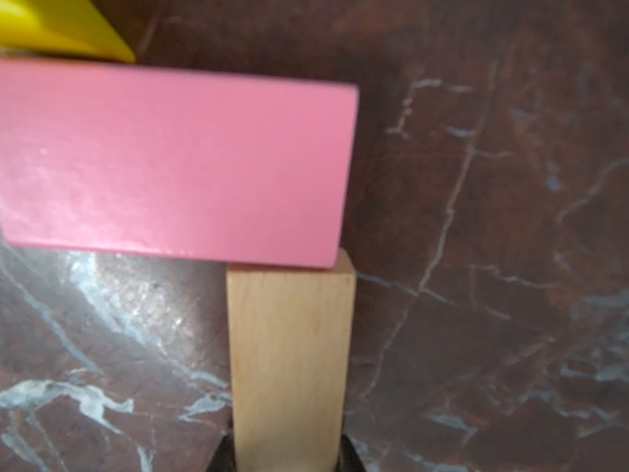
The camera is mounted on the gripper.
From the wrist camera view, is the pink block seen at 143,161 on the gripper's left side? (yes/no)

yes

